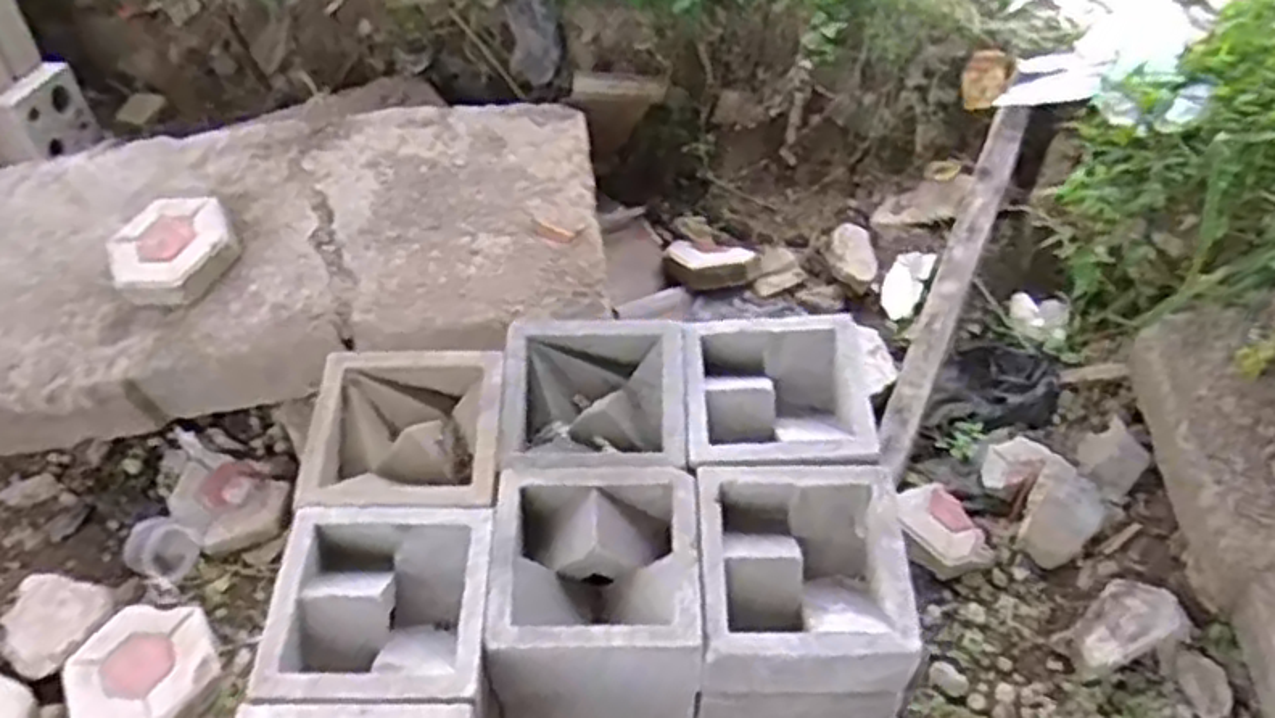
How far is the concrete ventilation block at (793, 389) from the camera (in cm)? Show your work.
Opposite edges: (686, 392), (869, 392)
True span ≈ 20.3 cm
Span in the image = 869 - 686 = 183 px
Focal length ≈ 990 px
Distance = focal length * true span / span in the image = 990 * 20.3 / 183 = 109.8 cm
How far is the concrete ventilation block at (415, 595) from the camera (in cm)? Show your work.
Opposite edges: (269, 604), (484, 604)
True span ≈ 20.6 cm
Span in the image = 484 - 269 = 215 px
Distance = focal length * true span / span in the image = 990 * 20.6 / 215 = 94.9 cm
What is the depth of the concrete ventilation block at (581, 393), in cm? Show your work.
Opposite edges: (503, 393), (684, 393)
True span ≈ 20.0 cm
Span in the image = 684 - 503 = 181 px
Distance = focal length * true span / span in the image = 990 * 20.0 / 181 = 109.4 cm
